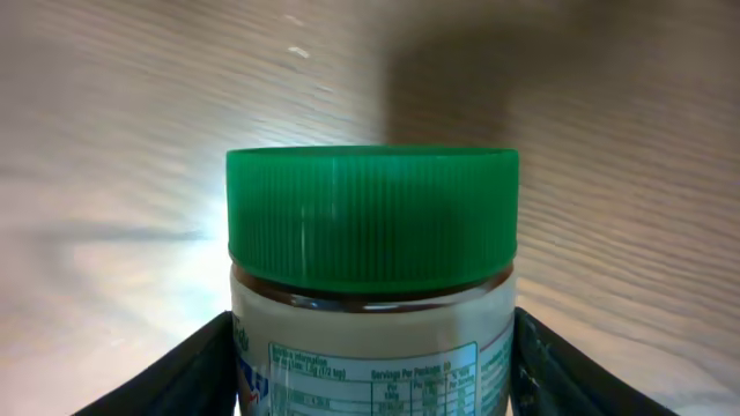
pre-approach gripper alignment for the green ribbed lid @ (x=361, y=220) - 0.1 cm left / 4.4 cm up.
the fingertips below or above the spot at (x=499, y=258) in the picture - Below.
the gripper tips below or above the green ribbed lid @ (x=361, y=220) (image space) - Below.
